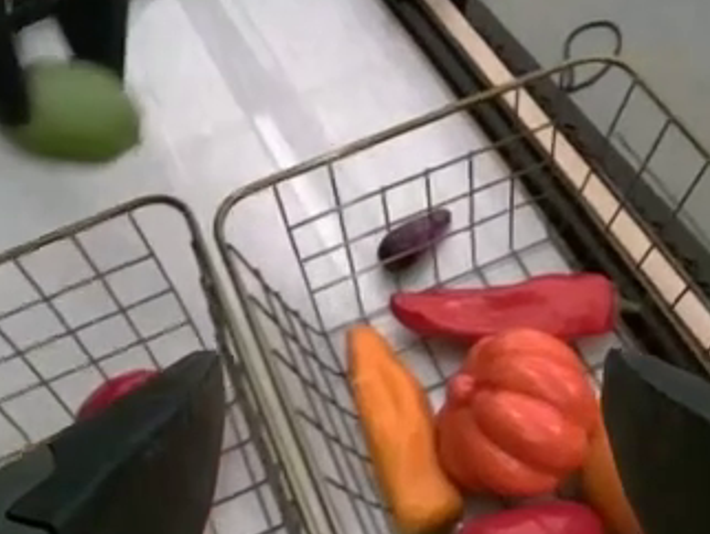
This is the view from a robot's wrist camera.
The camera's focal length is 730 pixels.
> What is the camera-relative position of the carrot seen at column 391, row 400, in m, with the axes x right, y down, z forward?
(0.022, 0.072, 0.382)
